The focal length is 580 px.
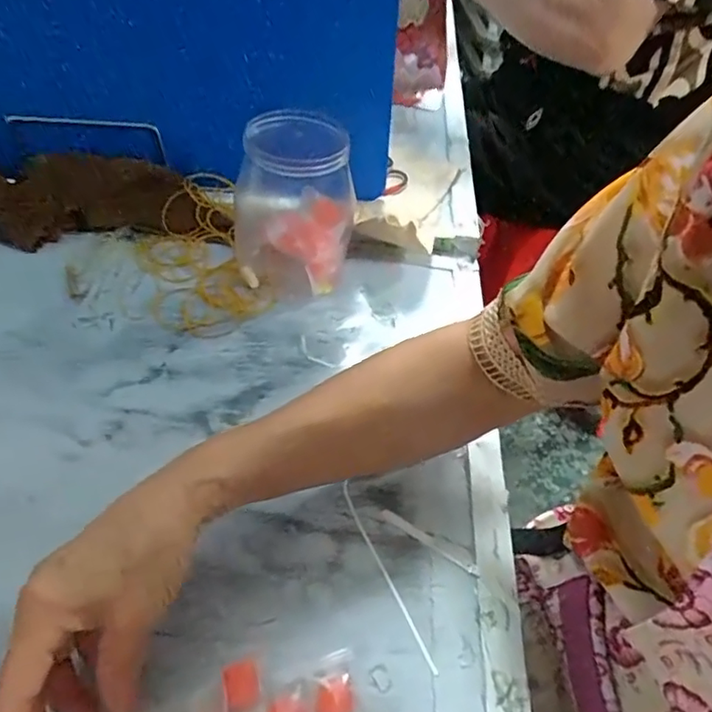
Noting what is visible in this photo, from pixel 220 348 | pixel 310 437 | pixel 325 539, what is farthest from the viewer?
pixel 220 348

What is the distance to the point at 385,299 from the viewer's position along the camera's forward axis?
522 millimetres

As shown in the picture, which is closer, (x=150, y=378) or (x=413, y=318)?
(x=150, y=378)

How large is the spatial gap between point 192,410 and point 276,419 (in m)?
0.13

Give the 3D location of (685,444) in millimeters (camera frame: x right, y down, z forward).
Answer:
(153, 41, 267)

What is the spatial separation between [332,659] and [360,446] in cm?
12.1

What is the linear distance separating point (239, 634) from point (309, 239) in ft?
0.98

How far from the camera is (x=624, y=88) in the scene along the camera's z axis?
2.301ft

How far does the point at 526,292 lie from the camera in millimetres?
301

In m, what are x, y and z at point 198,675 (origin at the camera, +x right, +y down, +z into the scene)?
(-0.089, 0.180, 0.325)

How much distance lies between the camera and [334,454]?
13.26 inches

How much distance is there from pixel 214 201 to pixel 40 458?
28.9 cm

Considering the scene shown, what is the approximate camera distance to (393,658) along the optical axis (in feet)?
1.09

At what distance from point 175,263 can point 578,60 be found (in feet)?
1.58

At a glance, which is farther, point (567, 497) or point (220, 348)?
point (567, 497)

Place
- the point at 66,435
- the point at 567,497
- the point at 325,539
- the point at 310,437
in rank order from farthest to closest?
the point at 567,497
the point at 66,435
the point at 325,539
the point at 310,437

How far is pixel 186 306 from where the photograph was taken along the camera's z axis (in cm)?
49.3

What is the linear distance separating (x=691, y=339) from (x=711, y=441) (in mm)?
49

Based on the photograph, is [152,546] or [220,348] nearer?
[152,546]

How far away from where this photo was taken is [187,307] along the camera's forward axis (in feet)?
1.62

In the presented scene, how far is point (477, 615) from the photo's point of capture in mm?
348

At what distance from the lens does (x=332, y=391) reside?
1.136 feet

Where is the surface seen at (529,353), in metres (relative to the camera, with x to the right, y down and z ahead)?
(0.094, -0.001, 0.311)
